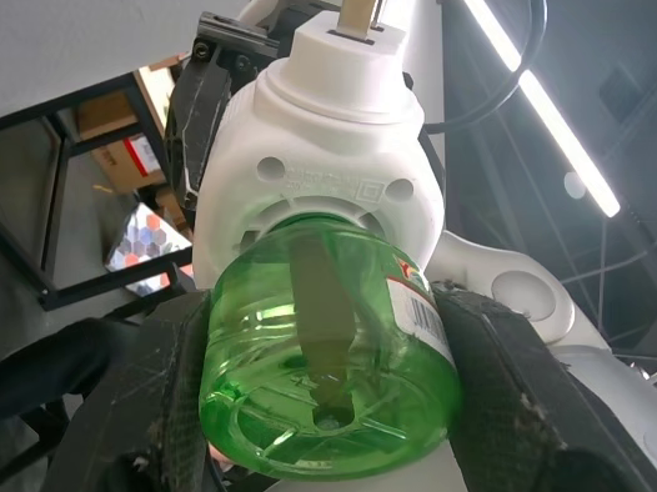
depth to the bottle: 7.1 centimeters
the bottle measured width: 3.7 centimeters
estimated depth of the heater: 8.9 centimeters
